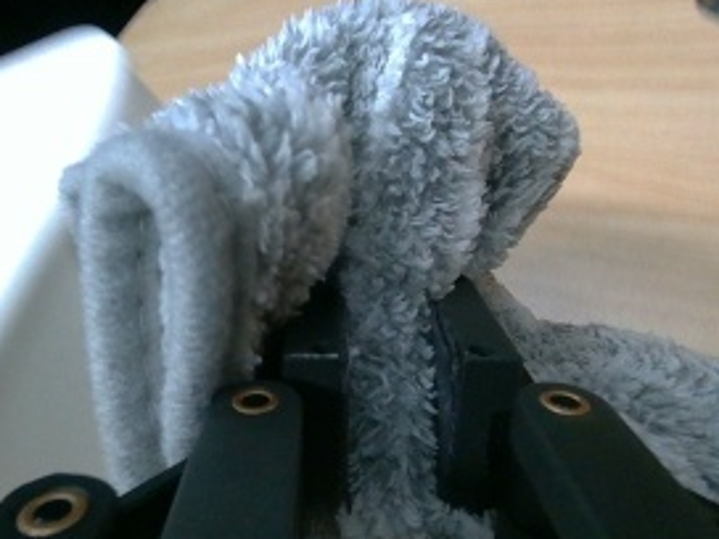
For this image, is the camera closer to the spot at pixel (141, 265) or not, when compared with the spot at pixel (252, 33)?
Answer: yes
Depth of the spot at pixel (91, 196) from the viewer? Roughly is fine.
Answer: approximately 8 cm
Length of the straight line joining the spot at pixel (252, 33) and the spot at pixel (91, 196)? Roughly is fine.
Answer: approximately 39 cm
How far is the spot at pixel (207, 310) from where the picture was taken? Roughly is fine.
Answer: approximately 7 cm
Is the spot at pixel (268, 122) nearer than 3.9 cm to the camera or not?
Answer: no
Looking at this photo, what's the depth of the spot at pixel (278, 408)? Roughly is fine.
Answer: approximately 7 cm
distance from camera to the spot at pixel (125, 431)? Roughly is fine.
Answer: approximately 9 cm
